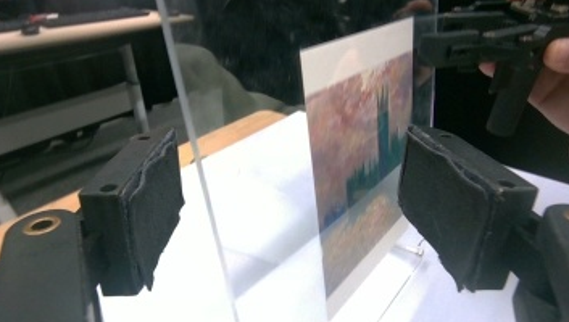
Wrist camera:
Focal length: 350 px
Find the painting. Give the pixel, then the depth in cm. Return JSON.
Answer: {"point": [358, 156], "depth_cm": 22.7}
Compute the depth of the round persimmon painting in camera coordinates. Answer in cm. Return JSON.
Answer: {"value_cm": null}
